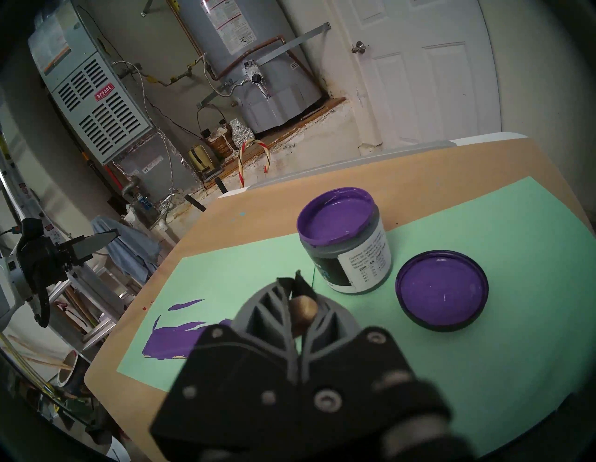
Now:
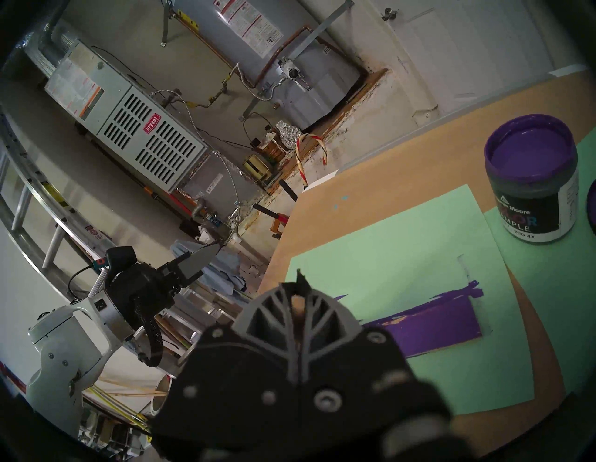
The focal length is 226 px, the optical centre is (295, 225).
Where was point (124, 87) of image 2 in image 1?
[89, 51]
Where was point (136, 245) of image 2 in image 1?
[59, 212]
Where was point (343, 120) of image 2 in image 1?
[293, 135]
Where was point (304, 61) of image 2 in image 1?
[270, 69]
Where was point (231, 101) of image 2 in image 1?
[193, 86]
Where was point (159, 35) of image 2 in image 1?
[142, 5]
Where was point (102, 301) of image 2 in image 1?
[13, 263]
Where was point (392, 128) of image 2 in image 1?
[337, 154]
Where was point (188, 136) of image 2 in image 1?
[136, 112]
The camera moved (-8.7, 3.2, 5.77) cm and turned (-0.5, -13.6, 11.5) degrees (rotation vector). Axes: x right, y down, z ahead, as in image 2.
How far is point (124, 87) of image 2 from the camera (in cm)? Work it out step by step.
Match in image 1: (89, 51)
Lens distortion: too large to triangulate
Depth: about 99.9 cm
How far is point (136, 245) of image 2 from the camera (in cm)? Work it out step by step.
Match in image 1: (59, 212)
Lens distortion: too large to triangulate
Depth: about 126.7 cm
